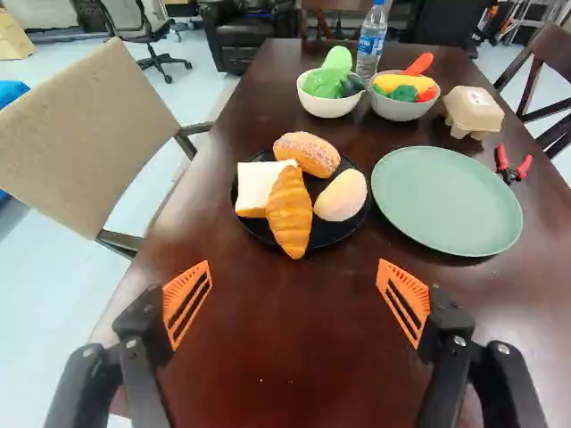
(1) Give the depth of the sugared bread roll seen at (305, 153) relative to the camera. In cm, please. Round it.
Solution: 40 cm
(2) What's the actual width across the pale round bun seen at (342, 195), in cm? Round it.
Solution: 6 cm
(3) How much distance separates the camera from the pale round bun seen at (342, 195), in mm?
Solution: 339 mm
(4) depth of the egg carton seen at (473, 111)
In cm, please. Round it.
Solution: 45 cm
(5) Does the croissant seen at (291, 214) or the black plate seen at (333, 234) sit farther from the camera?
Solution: the black plate
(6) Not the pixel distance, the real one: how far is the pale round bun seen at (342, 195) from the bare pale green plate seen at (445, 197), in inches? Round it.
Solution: 8 in
